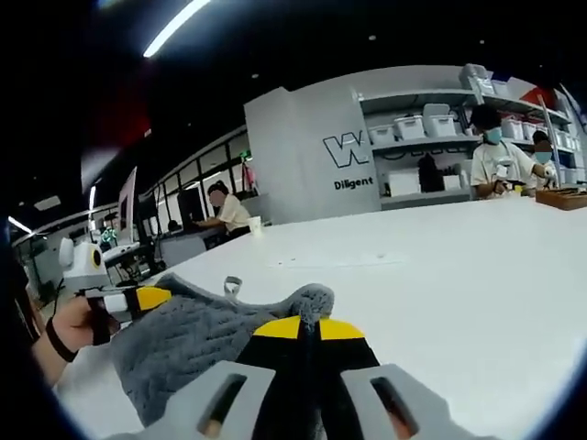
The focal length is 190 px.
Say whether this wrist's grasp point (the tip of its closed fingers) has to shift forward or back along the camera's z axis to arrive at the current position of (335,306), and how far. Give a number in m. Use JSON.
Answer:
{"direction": "forward", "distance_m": 0.113}

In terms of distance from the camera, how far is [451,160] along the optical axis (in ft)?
6.221

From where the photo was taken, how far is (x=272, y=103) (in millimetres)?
2396

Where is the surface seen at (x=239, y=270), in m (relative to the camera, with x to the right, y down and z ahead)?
(-0.157, 0.102, 0.451)

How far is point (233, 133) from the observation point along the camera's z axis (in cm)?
349.9

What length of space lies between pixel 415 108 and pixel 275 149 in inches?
79.15

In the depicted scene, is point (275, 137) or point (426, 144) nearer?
point (426, 144)

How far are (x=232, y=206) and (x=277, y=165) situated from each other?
0.968m

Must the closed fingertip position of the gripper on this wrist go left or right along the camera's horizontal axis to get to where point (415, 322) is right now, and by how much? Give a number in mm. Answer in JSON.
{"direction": "right", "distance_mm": 109}

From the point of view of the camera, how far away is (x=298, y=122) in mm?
2469

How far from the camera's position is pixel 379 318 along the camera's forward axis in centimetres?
19.3

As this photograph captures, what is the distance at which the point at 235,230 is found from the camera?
2080 millimetres

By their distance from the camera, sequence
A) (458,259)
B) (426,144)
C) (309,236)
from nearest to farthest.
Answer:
(458,259) → (309,236) → (426,144)

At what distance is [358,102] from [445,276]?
6.614 feet

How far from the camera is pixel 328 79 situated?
2.201 m

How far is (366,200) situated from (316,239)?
82.62 inches

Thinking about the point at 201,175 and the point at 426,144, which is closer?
the point at 426,144

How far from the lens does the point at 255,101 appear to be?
2.460m

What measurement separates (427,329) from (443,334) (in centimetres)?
1.9

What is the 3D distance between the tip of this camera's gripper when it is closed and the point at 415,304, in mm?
146

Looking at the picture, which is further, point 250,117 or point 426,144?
point 250,117

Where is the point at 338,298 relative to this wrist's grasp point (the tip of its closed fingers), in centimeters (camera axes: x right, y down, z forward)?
(3.8, 4.2, 13.0)

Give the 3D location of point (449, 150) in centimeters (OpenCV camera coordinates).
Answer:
(193.2, -104.3, 187.1)

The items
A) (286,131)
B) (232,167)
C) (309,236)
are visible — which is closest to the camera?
(309,236)

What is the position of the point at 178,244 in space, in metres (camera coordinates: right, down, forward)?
(-1.586, 0.188, 2.079)

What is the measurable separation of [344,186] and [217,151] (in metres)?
2.975

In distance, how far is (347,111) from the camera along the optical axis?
2258 millimetres
